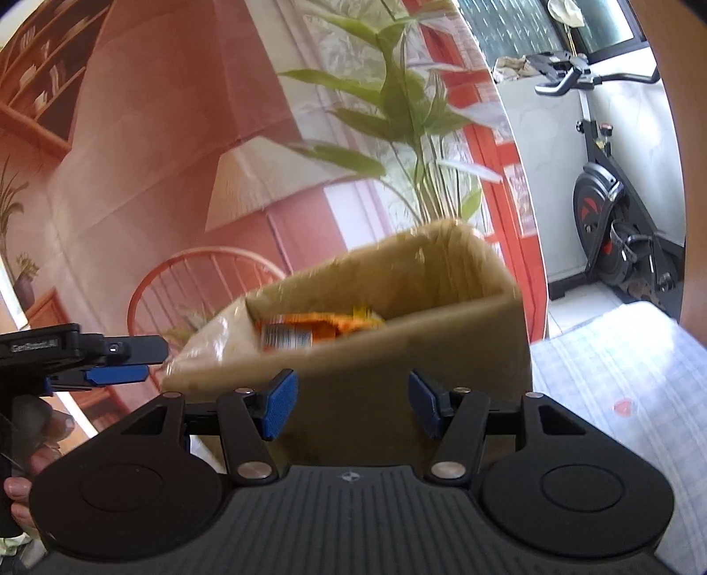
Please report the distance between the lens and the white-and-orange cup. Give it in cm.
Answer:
not in this picture
